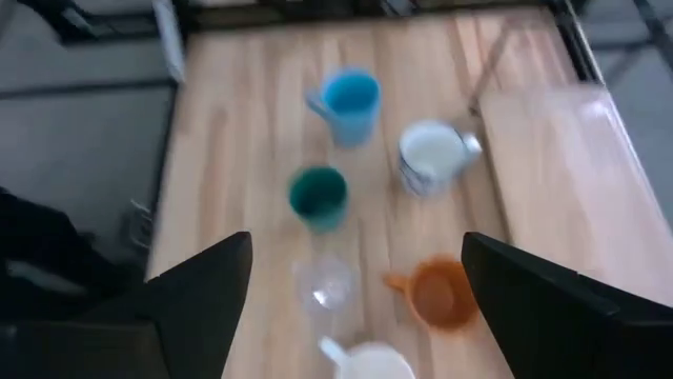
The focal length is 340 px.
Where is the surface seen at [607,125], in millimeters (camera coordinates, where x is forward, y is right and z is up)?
(509, 410, 94)

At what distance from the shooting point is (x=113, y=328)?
0.046m

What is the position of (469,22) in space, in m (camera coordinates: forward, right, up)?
(0.666, 0.264, 0.325)

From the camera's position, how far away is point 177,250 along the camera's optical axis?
20.65 inches

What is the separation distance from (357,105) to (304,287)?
306mm

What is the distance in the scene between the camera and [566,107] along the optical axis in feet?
1.725

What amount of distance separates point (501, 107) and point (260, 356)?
0.509 meters

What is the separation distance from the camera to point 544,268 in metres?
0.080

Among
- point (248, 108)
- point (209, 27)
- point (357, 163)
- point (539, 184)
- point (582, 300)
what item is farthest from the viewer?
point (209, 27)

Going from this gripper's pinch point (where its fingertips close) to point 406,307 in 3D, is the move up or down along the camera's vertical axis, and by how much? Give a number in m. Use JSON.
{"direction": "down", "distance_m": 0.146}

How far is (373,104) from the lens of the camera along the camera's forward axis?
0.538 metres

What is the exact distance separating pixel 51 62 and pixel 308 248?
1877mm

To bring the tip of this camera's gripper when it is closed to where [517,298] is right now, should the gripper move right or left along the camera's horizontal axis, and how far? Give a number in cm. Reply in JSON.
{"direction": "right", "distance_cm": 3.4}

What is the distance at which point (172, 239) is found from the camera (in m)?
0.532

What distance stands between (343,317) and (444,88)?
0.422 m

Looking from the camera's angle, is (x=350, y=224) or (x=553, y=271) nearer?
(x=553, y=271)

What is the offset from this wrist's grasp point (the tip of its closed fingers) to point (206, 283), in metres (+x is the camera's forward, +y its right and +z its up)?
(-0.036, -0.038, -0.002)

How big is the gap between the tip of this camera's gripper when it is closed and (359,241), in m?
0.408

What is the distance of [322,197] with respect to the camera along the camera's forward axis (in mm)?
524

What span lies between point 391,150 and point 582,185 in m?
0.275

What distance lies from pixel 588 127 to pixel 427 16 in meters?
0.363

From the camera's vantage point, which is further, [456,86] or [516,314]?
[456,86]

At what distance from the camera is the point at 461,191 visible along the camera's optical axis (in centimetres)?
53.1

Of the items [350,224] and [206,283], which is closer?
[206,283]

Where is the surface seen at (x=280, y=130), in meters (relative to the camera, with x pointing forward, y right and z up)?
(0.597, -0.095, 0.102)

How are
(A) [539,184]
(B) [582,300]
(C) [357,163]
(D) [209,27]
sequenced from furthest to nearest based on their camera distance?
(D) [209,27] → (C) [357,163] → (A) [539,184] → (B) [582,300]

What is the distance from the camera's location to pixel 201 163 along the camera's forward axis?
1.908ft
